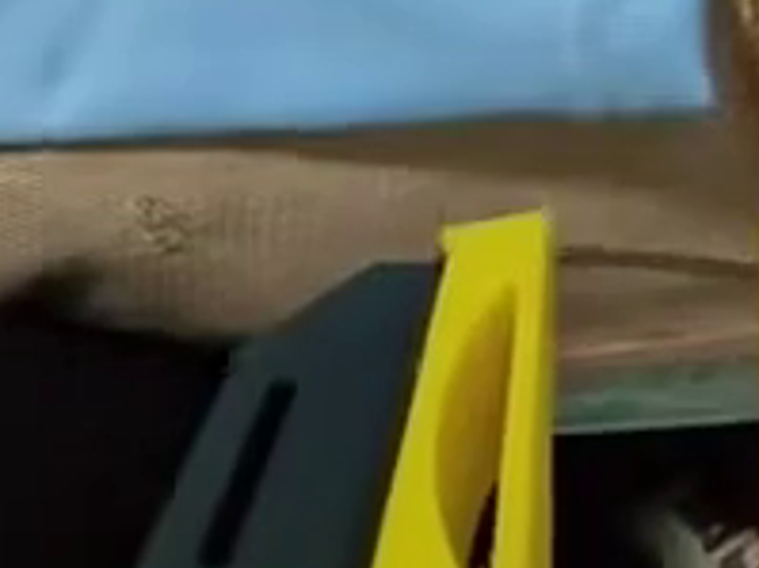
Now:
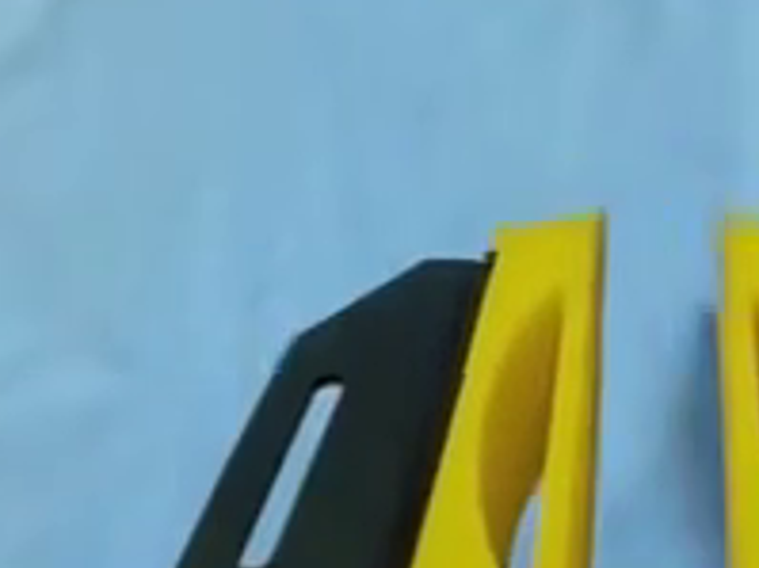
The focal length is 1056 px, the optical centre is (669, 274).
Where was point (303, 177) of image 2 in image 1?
out of view
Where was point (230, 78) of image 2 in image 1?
out of view
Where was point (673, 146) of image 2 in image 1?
out of view
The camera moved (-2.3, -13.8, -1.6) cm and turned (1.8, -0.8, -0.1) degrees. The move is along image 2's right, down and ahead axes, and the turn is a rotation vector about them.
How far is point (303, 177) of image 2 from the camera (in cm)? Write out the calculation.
Same point in image 1: out of view, so can't triangulate
Depth by eye ≈ 29.1 cm
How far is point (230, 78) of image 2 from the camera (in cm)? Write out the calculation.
Same point in image 1: out of view, so can't triangulate
Depth by eye ≈ 30.7 cm
